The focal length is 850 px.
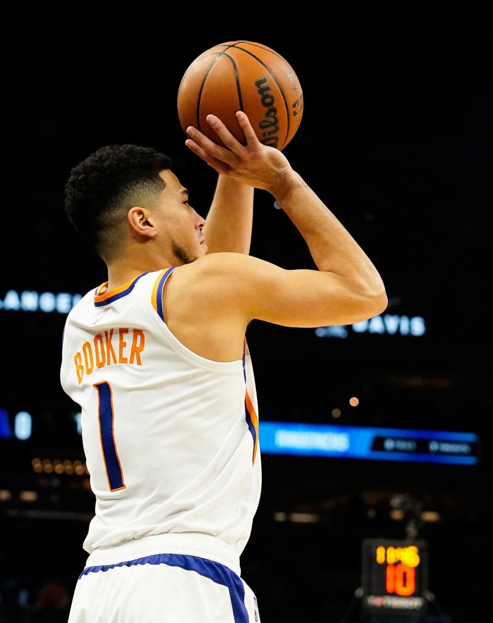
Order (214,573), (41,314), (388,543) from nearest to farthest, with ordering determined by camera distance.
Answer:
1. (214,573)
2. (388,543)
3. (41,314)

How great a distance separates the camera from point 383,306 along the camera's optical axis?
220 cm

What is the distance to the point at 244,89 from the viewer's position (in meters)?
2.40

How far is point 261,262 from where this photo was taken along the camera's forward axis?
2.07 metres

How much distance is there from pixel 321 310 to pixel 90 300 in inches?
26.9

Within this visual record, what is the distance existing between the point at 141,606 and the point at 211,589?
0.52 ft

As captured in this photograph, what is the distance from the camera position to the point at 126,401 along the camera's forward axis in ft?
6.75

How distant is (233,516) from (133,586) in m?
0.28

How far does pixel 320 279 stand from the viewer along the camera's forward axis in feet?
6.91

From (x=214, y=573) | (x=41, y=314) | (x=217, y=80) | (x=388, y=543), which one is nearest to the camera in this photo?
(x=214, y=573)

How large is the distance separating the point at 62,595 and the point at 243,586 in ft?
29.6

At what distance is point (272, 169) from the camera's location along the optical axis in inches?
89.0

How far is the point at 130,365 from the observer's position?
207cm

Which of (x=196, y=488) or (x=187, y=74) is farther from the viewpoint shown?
(x=187, y=74)

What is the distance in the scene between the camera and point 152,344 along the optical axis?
2049 mm

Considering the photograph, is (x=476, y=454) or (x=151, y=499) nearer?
(x=151, y=499)

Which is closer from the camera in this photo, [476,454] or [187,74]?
[187,74]

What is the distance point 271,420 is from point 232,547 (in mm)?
12145

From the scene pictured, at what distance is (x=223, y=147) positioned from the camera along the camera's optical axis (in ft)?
7.52

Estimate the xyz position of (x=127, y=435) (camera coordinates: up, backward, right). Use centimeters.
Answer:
(-30, -204, -29)

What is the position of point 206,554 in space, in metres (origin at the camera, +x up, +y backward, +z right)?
(-0.56, -1.93, -0.09)

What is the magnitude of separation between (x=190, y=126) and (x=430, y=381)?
13718mm

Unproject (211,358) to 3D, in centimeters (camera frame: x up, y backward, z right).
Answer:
(-11, -202, -8)
